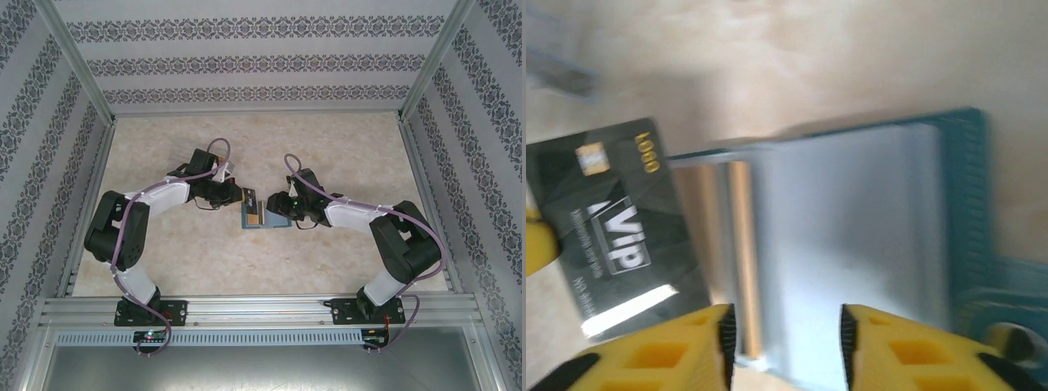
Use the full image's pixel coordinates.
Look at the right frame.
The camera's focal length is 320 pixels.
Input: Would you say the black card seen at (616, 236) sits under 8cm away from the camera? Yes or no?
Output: no
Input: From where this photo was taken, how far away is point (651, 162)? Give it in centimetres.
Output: Point (651, 162) sits about 13.0cm away.
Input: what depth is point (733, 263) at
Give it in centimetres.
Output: 14.1cm, roughly.
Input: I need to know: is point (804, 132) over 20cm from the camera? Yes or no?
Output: no
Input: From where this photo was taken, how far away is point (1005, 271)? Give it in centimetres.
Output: It's 8.7cm away.
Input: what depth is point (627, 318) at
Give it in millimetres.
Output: I'd say 137mm.
